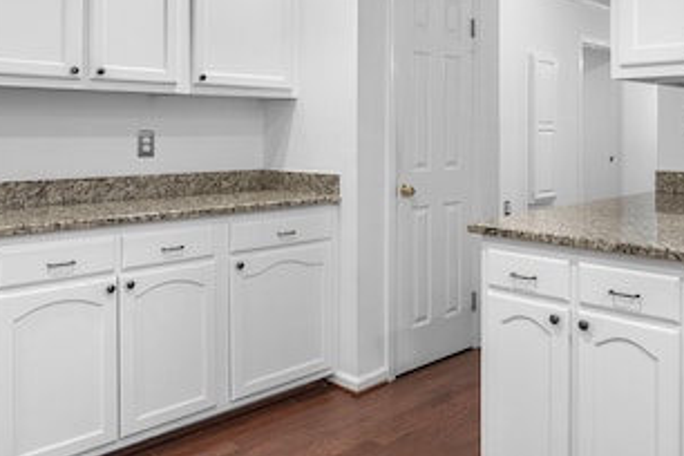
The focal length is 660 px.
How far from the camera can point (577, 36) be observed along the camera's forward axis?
17.8ft

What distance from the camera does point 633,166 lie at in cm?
633

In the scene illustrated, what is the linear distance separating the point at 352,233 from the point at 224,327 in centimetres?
71

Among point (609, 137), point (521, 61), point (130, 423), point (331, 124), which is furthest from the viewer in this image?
point (609, 137)

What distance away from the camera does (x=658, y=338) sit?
67.7 inches

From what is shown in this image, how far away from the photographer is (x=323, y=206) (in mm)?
3180

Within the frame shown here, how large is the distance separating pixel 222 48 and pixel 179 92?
0.96ft

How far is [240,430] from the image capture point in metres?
2.90

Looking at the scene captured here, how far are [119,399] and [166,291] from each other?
1.34ft

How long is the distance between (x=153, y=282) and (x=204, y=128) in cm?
101

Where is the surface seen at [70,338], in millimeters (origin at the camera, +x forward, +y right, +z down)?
(2498, -936, 368)

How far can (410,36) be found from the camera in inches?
126

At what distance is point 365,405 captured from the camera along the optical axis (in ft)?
10.1

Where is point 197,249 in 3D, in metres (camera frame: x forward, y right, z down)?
(2.78, -0.57, 0.07)

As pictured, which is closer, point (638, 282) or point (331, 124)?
point (638, 282)

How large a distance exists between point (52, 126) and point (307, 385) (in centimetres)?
164

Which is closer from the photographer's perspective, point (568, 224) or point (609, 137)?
point (568, 224)

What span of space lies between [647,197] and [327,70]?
5.36 ft

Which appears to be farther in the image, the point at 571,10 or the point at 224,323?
the point at 571,10

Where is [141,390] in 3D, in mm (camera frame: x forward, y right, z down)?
(2693, -739, 594)

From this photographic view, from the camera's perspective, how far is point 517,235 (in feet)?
6.49

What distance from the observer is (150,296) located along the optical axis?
8.78 feet

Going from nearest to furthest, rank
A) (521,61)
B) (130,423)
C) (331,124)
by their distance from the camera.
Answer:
(130,423), (331,124), (521,61)
